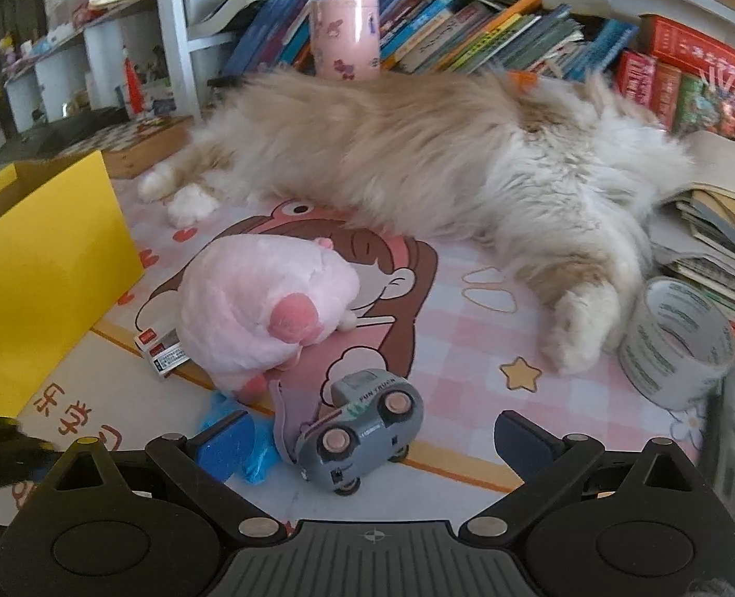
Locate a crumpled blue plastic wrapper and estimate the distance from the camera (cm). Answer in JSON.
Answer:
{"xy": [236, 442], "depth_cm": 11.0}

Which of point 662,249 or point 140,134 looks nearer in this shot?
point 662,249

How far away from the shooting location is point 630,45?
0.32 m

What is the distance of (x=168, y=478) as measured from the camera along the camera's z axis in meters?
0.07

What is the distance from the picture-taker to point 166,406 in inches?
7.90

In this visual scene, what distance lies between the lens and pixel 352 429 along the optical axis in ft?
0.48

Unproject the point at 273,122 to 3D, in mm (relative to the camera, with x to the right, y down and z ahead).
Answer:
(-85, -160, 318)

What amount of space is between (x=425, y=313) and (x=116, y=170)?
50.1 centimetres

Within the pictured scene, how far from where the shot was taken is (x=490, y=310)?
0.832ft

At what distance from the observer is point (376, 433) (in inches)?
5.91

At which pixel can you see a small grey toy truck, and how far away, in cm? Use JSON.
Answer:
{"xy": [361, 434], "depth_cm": 14.7}

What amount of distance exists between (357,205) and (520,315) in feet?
0.51

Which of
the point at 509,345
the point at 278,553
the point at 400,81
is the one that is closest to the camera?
the point at 278,553

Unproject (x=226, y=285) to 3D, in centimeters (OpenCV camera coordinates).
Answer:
(-6.1, -0.6, 16.1)

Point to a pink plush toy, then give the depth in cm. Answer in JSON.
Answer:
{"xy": [262, 309], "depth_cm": 15.8}

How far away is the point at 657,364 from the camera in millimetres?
181

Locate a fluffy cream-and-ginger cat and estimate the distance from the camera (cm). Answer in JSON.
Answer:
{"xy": [439, 148], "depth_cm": 26.6}

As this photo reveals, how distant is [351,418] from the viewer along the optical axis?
15.2 cm

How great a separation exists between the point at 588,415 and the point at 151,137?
614 mm

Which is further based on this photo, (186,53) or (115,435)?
(186,53)

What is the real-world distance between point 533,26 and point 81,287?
1.786 feet
